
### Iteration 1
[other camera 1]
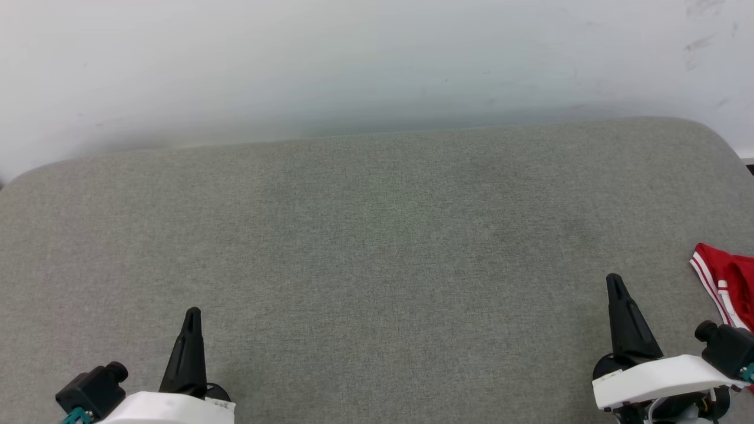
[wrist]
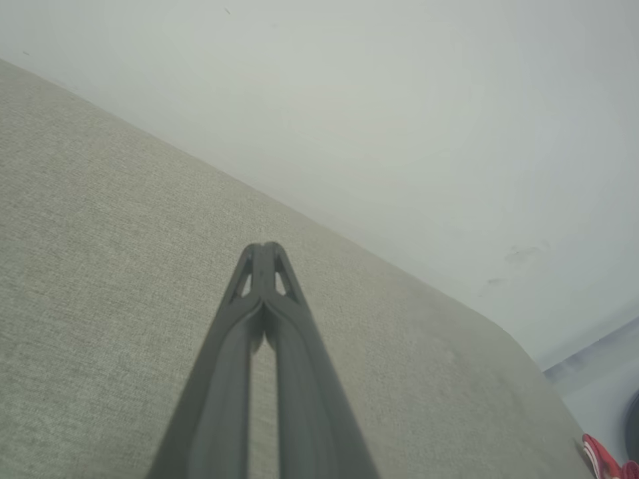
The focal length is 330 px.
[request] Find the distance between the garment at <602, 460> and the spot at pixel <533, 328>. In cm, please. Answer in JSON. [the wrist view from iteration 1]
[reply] {"value_cm": 64.2}
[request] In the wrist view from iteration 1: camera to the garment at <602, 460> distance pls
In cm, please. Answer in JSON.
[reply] {"value_cm": 45.6}

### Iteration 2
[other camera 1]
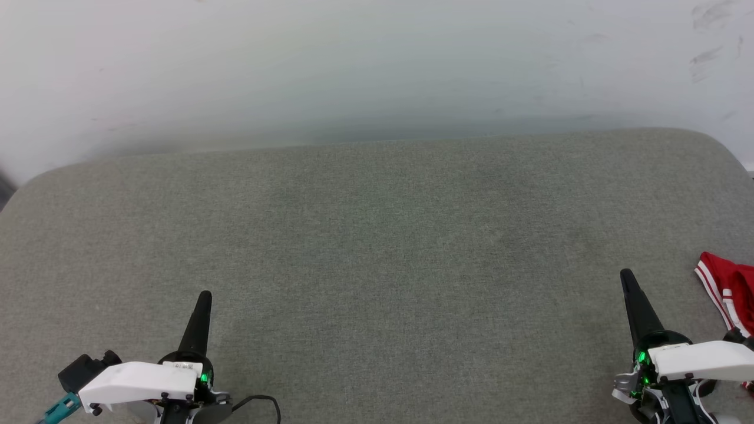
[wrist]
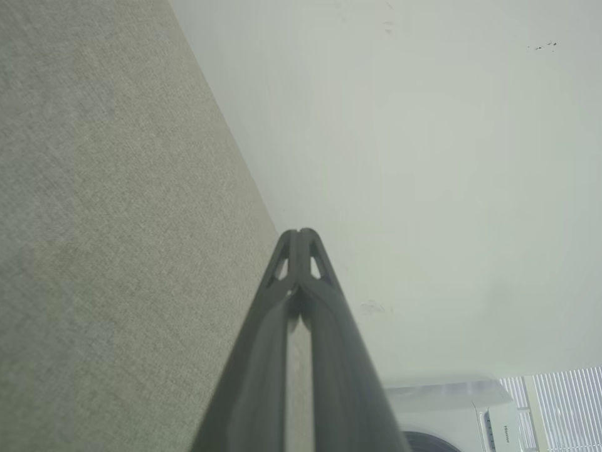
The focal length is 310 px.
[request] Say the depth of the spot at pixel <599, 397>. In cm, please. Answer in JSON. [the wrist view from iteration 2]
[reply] {"value_cm": 92.4}
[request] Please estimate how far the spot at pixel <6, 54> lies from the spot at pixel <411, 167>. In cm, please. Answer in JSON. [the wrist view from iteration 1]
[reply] {"value_cm": 76.8}
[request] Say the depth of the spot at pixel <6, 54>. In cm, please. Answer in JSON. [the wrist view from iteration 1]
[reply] {"value_cm": 46.5}
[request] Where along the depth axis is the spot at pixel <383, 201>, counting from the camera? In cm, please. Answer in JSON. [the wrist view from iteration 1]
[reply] {"value_cm": 72.1}
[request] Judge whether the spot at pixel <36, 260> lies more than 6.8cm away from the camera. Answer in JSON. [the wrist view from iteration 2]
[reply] {"value": true}
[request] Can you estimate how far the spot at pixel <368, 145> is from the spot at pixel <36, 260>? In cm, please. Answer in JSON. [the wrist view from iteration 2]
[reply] {"value_cm": 56.4}
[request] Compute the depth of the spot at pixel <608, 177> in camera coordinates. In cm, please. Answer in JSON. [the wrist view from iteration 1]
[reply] {"value_cm": 75.9}
